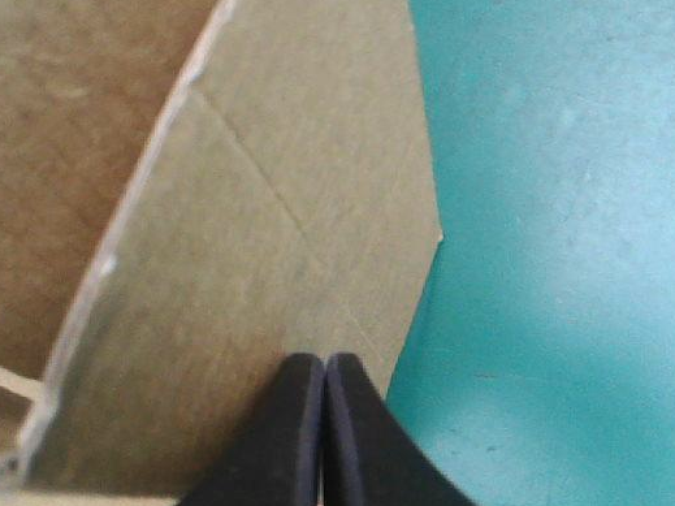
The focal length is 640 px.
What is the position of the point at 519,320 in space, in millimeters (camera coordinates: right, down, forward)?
(65, 24, 236)

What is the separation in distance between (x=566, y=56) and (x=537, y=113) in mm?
23

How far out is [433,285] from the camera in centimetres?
24.8

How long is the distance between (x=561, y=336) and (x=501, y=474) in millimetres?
53

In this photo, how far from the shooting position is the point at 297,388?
0.103 metres

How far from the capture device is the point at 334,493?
9.2 cm

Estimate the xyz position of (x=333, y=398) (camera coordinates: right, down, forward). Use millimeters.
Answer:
(-1, 23, 101)

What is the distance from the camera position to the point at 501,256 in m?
0.240

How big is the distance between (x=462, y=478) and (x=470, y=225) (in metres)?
0.092

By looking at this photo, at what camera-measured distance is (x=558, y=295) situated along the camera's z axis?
9.10 inches

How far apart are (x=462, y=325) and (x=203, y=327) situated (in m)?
0.164

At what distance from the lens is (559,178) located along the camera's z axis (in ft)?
0.770

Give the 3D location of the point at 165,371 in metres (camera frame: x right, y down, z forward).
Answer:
(-0.024, 0.016, 0.088)

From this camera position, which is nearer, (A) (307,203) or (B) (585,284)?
(A) (307,203)

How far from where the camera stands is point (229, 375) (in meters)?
0.104

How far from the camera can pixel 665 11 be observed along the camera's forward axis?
0.225m

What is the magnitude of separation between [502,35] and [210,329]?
0.196 m

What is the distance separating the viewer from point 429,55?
0.256 metres

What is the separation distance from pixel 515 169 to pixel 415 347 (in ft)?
0.252

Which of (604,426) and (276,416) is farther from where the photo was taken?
(604,426)
